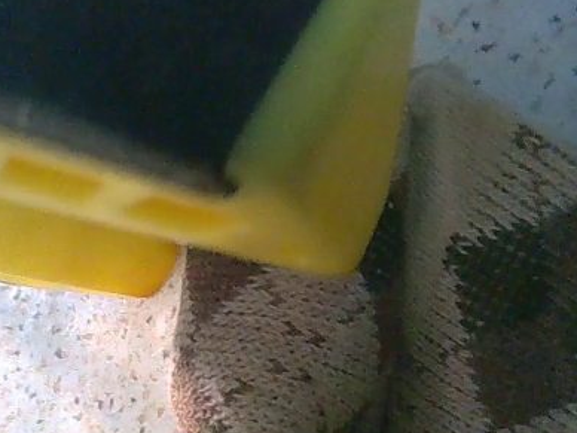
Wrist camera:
> How far are the diamond-check sock located at 540,301 and the spot at pixel 109,338 from each other?
110 mm
> Is the diamond-check sock located at 540,301 more distant from the camera than 72 mm?
Yep
> am i right that the spot at pixel 562,139 is further from camera than the spot at pixel 210,124
Yep
> The spot at pixel 109,338 or the spot at pixel 302,372, farther from camera?
The spot at pixel 109,338
